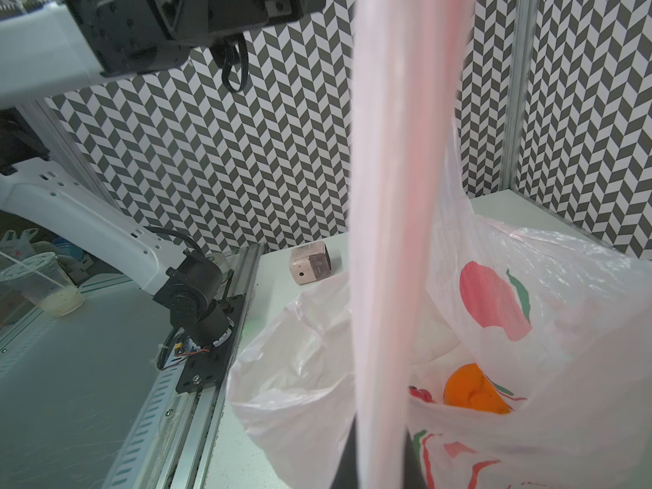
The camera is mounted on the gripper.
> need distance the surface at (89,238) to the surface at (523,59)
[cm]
~87.1 cm.
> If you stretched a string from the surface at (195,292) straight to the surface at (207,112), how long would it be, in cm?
~39.7 cm.
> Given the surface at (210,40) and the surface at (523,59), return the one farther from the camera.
The surface at (523,59).
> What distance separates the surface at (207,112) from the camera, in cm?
~64.7 cm.
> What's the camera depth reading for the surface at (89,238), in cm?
~41.6 cm.
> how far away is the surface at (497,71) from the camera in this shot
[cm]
~60.8 cm.
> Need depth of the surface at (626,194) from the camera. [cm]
~40.7 cm.
